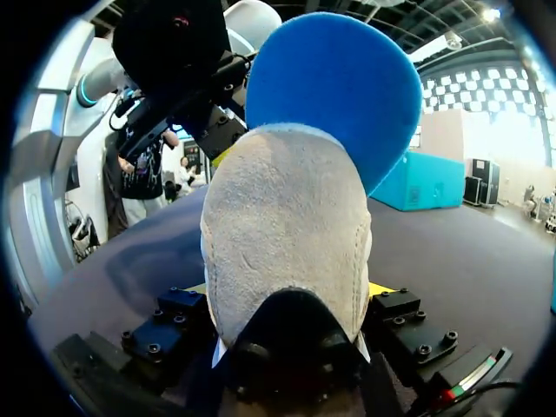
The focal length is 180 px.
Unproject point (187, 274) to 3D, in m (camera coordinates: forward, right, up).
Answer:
(0.173, -0.115, -0.067)

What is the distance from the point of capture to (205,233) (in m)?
0.065

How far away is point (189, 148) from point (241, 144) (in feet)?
16.535

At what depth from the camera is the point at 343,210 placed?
2.50 inches

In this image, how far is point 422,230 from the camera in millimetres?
261

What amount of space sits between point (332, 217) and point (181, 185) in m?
4.175

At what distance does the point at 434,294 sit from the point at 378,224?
0.633ft

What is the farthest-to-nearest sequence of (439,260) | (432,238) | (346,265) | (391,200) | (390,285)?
1. (391,200)
2. (432,238)
3. (439,260)
4. (390,285)
5. (346,265)

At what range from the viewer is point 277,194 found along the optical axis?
2.46 inches

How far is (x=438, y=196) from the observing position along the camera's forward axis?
1.211 ft

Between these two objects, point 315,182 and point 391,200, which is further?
point 391,200

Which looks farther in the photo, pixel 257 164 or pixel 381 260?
pixel 381 260

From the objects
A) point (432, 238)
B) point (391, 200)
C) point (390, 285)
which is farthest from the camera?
point (391, 200)

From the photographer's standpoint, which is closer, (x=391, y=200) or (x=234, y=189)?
(x=234, y=189)

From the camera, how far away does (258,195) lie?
0.063 m

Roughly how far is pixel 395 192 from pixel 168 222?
20.74 inches

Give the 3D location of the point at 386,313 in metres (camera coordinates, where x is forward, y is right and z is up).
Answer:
(0.063, 0.042, -0.044)

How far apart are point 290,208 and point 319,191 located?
0.46 inches

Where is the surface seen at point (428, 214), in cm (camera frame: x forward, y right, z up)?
(34.2, 32.8, -0.1)

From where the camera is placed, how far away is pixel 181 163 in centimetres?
368.9

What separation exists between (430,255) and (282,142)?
238mm

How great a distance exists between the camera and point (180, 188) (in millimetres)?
3423

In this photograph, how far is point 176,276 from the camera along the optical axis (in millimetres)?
165
